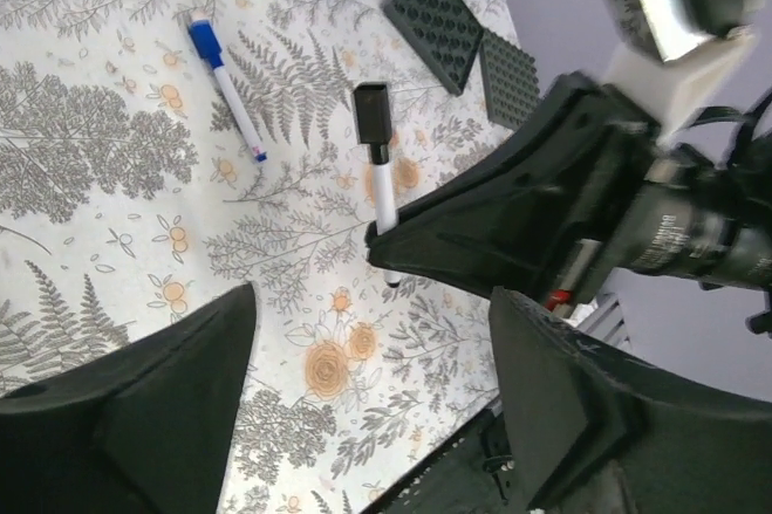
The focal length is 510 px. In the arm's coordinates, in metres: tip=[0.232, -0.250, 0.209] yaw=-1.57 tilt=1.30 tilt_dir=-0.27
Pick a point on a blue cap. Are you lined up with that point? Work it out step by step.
Blue cap: at (199, 28)
Where the gripper would land if it went straight down: (134, 349)
Error right in the image ≈ 0.005 m
Error up in the image ≈ 0.217 m
Image right, in the arm's axes = (cos(yaw), sin(yaw)) = (cos(-1.57), sin(-1.57)) = (0.001, -1.000)
Image up, in the arm's axes = (-sin(yaw), cos(yaw)) = (1.000, 0.001)
Move = error right · image right + error up · image up = 0.005 · (0.001, -1.000) + 0.217 · (1.000, 0.001) = (0.217, -0.005) m
Goal = tip + move = (0.232, -0.250) + (0.217, -0.005) = (0.449, -0.255) m
Length of the move = √(0.217² + (-0.005)²) = 0.217 m
Lined up (within 0.02 m)? 0.217 ≥ 0.02, so no
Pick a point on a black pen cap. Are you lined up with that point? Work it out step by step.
Black pen cap: at (371, 103)
Where the gripper would land if it went straight down: (134, 349)
Error right in the image ≈ 0.016 m
Error up in the image ≈ 0.084 m
Image right, in the arm's axes = (cos(yaw), sin(yaw)) = (cos(-1.57), sin(-1.57)) = (0.001, -1.000)
Image up, in the arm's axes = (-sin(yaw), cos(yaw)) = (1.000, 0.001)
Move = error right · image right + error up · image up = 0.016 · (0.001, -1.000) + 0.084 · (1.000, 0.001) = (0.084, -0.016) m
Goal = tip + move = (0.232, -0.250) + (0.084, -0.016) = (0.316, -0.266) m
Length of the move = √(0.084² + (-0.016)²) = 0.086 m
Lined up (within 0.02 m)? 0.086 ≥ 0.02, so no
